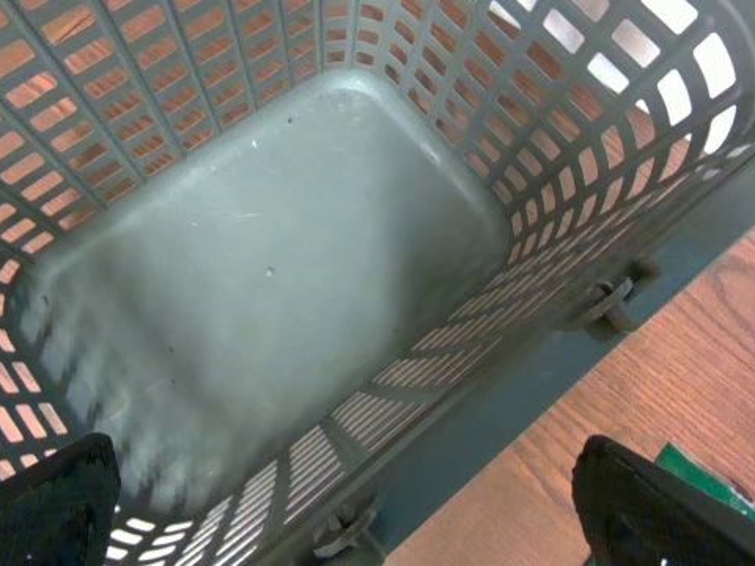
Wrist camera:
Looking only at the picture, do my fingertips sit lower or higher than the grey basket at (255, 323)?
lower
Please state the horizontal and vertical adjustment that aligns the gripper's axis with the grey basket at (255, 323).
left 6.6 cm / down 12.7 cm
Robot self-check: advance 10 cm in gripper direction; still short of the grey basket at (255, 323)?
yes
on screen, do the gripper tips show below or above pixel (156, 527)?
above
